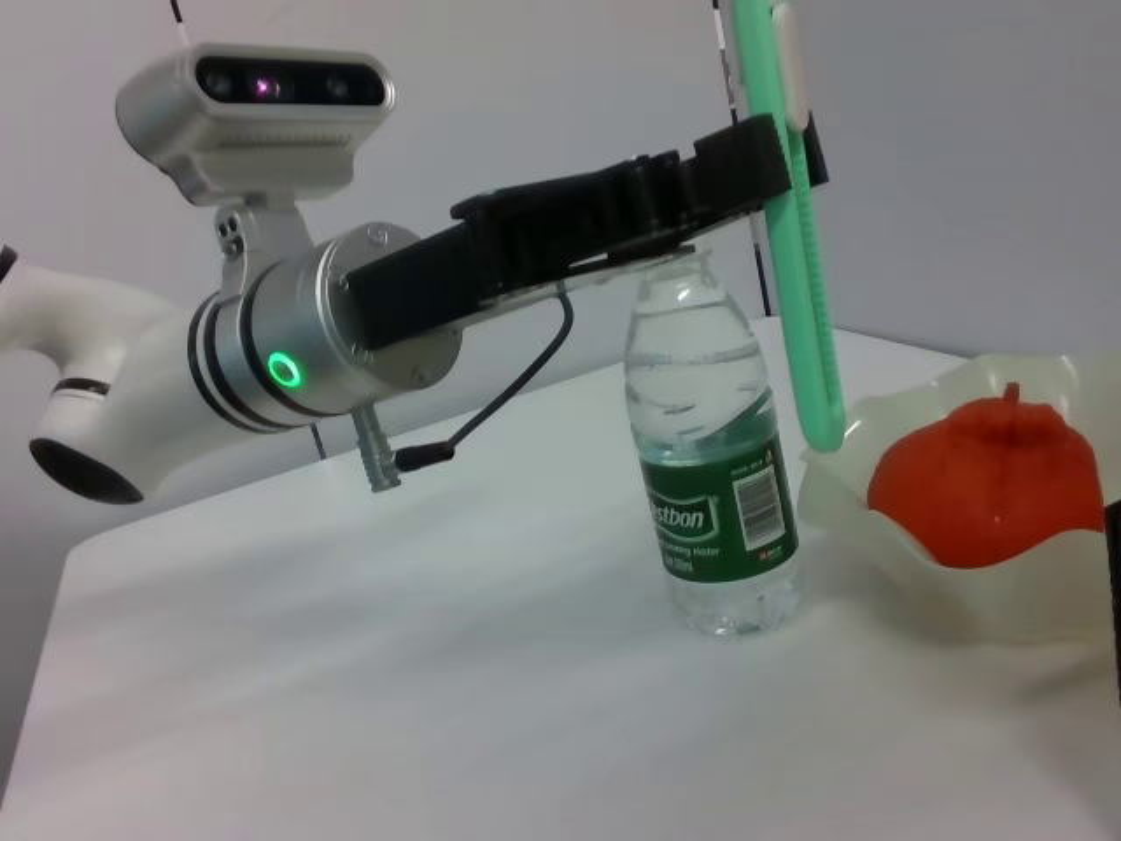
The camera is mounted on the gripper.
### What's the depth to the green label at <712, 466>? Reply in plain English.
The green label at <712, 466> is at a depth of 41.8 centimetres.

### Checking: how far is the red-orange bumpy orange at <979, 482> from my camera right now? Reply in plain English.
The distance from the camera to the red-orange bumpy orange at <979, 482> is 43.0 centimetres.

### Does the green label at <712, 466> stretch wider than 7.8 centimetres? Return a boolean.
False

